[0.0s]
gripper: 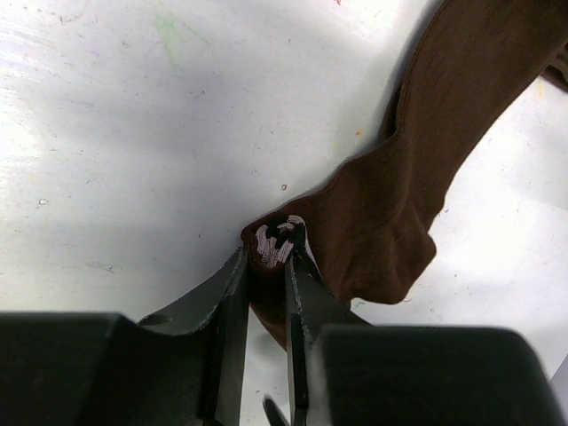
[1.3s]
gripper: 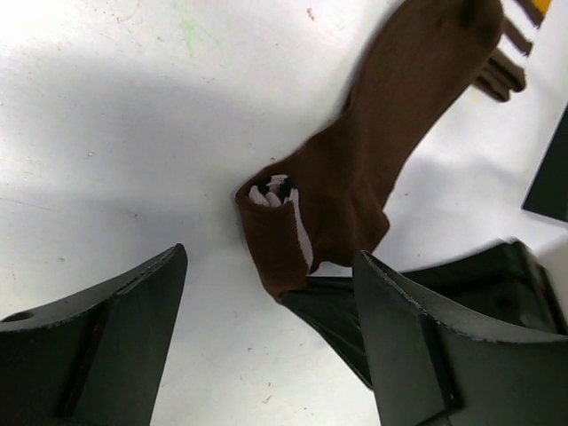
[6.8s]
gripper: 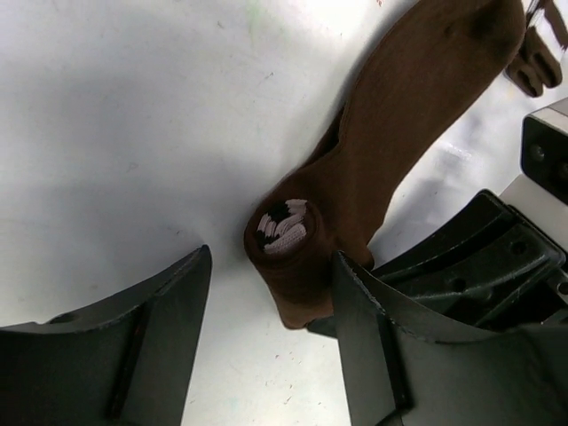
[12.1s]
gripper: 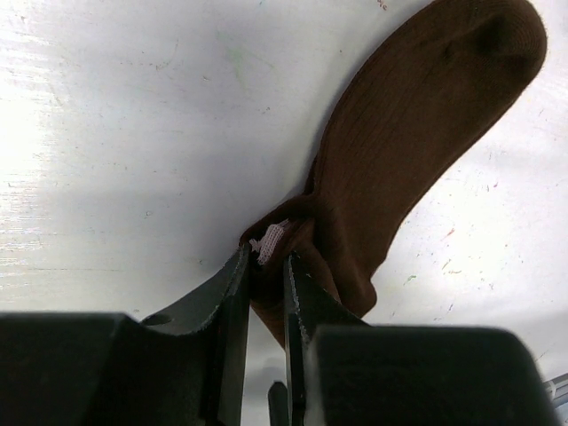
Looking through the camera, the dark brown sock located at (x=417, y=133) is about 165 millimeters away.
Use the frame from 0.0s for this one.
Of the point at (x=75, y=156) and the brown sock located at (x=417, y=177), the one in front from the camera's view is the point at (x=75, y=156).
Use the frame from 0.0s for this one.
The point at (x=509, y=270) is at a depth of 299 millimeters.
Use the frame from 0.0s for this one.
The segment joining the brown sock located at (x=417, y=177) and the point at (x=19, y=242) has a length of 176 millimeters.
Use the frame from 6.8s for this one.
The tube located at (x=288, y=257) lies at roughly 151 millimeters from the camera.
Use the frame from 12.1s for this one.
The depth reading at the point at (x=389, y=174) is 171 millimeters.
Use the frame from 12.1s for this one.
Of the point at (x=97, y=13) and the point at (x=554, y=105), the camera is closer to the point at (x=97, y=13).
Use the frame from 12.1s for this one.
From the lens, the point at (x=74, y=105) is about 110 millimeters away.
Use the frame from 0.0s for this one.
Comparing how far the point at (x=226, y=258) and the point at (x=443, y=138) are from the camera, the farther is the point at (x=443, y=138).
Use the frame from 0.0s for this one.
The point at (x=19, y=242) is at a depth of 111 millimeters.
